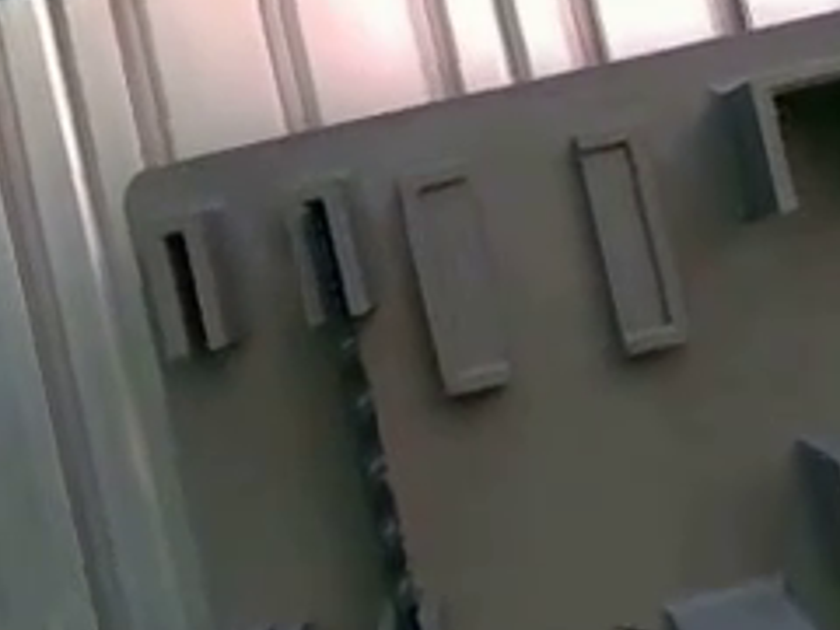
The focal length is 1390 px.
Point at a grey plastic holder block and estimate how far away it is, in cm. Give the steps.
Pixel: (610, 162)
Opposite edges: (609, 139), (659, 350)
Span in the image = √((659 − 609)² + (350 − 139)²) = 217 px
Physical span ≈ 5.5 cm
Depth = focal length × physical span ÷ span in the image = 1390 × 5.5 ÷ 217 = 35.2 cm
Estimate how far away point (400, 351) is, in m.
0.364
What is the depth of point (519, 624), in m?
0.361
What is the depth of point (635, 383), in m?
0.365
